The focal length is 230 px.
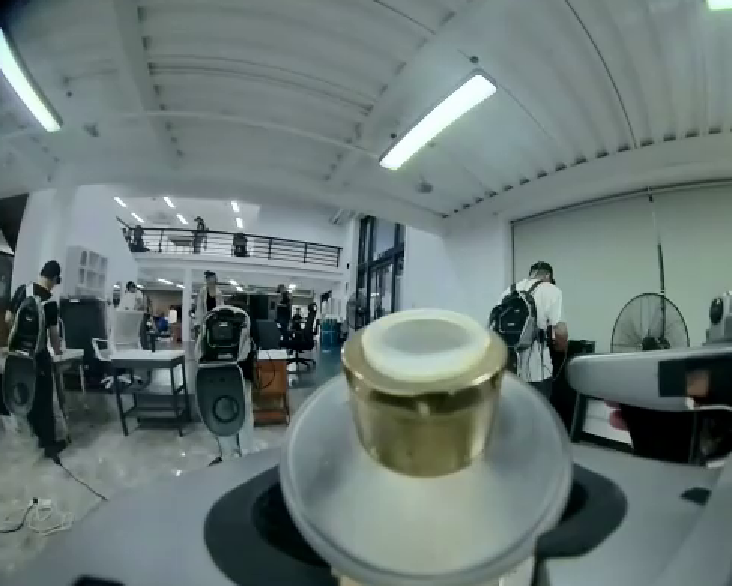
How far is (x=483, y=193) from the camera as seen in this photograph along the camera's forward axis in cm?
266.1

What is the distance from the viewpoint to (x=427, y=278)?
3.973m

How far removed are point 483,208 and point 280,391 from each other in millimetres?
3371

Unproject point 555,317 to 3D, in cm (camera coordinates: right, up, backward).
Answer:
(126.6, -13.2, -119.6)

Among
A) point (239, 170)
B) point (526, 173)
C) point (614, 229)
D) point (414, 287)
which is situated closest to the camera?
point (614, 229)

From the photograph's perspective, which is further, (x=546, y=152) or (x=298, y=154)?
(x=298, y=154)

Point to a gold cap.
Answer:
[426,395]

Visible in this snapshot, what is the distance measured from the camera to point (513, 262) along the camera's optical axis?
2593 mm

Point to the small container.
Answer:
(426, 462)

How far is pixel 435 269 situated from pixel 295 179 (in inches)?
98.99

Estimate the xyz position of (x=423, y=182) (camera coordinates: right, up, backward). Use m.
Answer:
(0.533, 1.126, -2.166)

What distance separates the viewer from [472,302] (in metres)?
2.978

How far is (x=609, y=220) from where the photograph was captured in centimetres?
151.3

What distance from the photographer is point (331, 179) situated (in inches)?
107.33

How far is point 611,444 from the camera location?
1.017 m

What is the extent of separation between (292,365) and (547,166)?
461.9 centimetres

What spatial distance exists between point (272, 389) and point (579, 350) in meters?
2.835

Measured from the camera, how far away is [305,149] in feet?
7.457

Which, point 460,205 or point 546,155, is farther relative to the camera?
point 460,205
